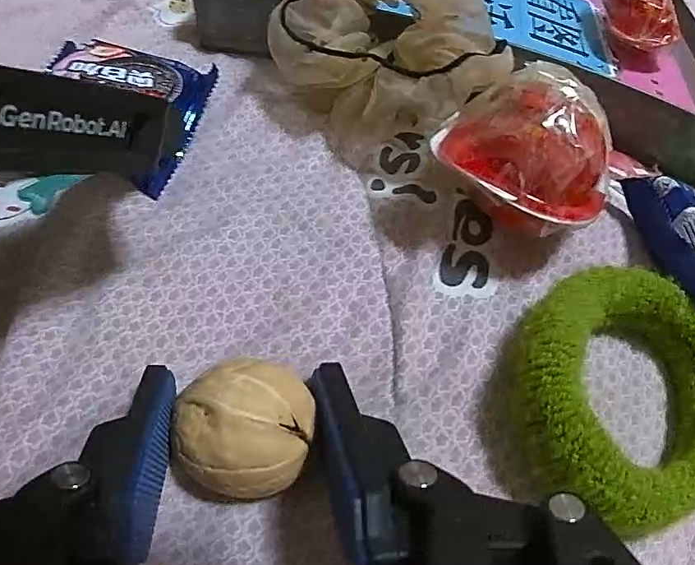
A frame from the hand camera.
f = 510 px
how far away is pixel (455, 391) from the tan walnut seen at (241, 428)
~5.8 cm
Quick one: depth of the tan walnut seen at (241, 428)?
~10.2 cm
depth check: pixel (228, 556) vs pixel (536, 228), which is farther
pixel (536, 228)
Estimate how far from the lens pixel (71, 213) is.
~15.1 cm
Estimate, in the real 3D scene, the distance from pixel (120, 521) to pixel (536, 228).
~13.2 cm
